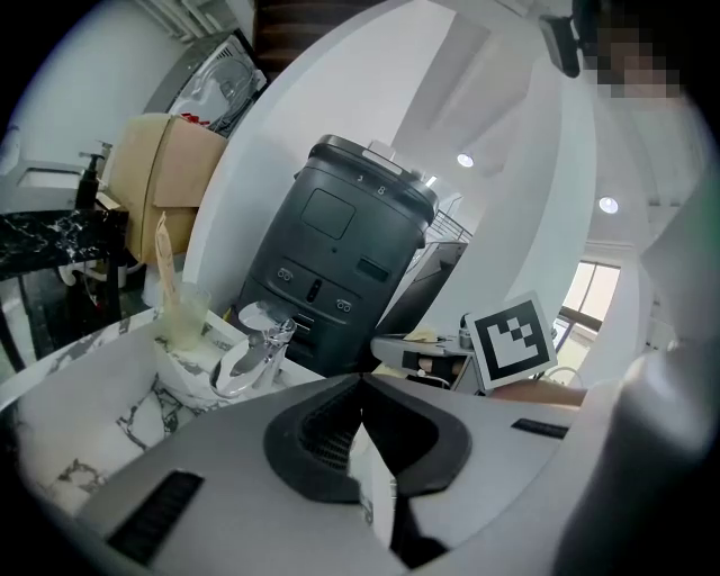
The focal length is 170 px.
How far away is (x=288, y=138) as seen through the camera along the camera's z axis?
519mm

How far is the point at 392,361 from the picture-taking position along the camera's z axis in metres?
0.18

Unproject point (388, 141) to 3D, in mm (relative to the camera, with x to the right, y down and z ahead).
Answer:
(479, -2369, 2172)

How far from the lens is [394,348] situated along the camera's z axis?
18.3 centimetres

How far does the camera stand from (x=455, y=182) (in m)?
4.51

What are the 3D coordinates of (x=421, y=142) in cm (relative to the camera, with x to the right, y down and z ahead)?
(183.9, -433.2, 388.3)

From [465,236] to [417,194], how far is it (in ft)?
21.09

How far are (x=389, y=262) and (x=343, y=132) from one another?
1.00 m

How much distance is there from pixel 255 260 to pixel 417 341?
0.63 m

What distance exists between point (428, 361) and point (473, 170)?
20.773 feet

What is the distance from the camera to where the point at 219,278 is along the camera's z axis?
61.2 cm

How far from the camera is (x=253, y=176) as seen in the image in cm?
49.3

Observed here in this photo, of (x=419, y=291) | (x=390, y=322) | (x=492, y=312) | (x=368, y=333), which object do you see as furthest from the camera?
(x=390, y=322)

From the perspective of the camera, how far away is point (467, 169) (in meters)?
4.02

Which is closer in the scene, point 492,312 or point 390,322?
point 492,312

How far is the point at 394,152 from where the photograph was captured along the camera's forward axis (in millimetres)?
1528

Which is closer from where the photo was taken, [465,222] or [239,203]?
[239,203]
